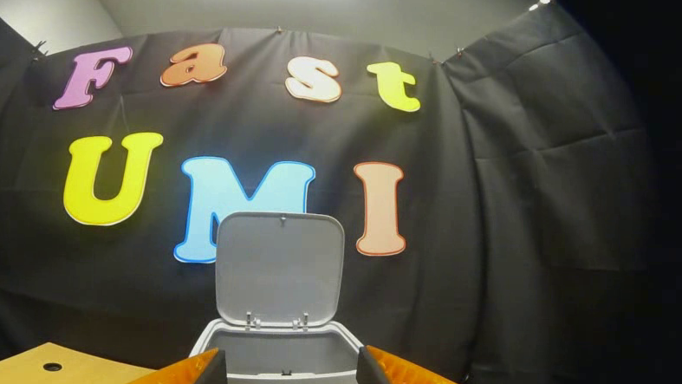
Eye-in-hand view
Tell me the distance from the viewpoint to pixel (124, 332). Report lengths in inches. About 17 inches.
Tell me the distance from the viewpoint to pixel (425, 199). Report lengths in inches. About 34 inches.
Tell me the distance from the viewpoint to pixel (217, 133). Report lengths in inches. About 27 inches.
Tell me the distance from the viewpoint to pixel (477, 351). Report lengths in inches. About 28 inches.
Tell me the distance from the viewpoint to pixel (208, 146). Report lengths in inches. About 26 inches.
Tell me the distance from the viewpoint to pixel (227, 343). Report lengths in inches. About 13 inches.
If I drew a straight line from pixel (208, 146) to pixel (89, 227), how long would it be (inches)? About 16 inches.
